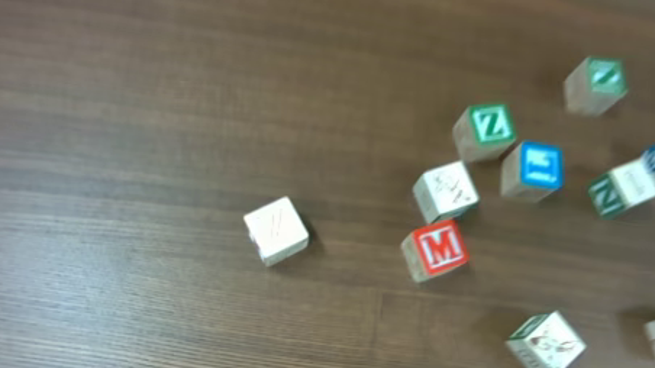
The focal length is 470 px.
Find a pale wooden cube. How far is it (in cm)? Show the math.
Pixel: (544, 344)
Opposite edges: (523, 364), (568, 325)
Size in pixels = √((568 − 523)² + (364 − 325)²) = 60 px
True size ≈ 3.9 cm
Distance from the camera = focal length × true size ÷ size in pixels = 470 × 3.9 ÷ 60 = 30.6 cm
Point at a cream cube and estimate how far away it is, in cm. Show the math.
Pixel: (444, 189)
Opposite edges: (418, 204), (470, 181)
Size in pixels = √((470 − 418)² + (204 − 181)²) = 57 px
True size ≈ 3.9 cm
Distance from the camera = focal length × true size ÷ size in pixels = 470 × 3.9 ÷ 57 = 32.2 cm
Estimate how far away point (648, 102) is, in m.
0.387
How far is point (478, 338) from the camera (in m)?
0.320
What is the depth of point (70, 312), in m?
0.288
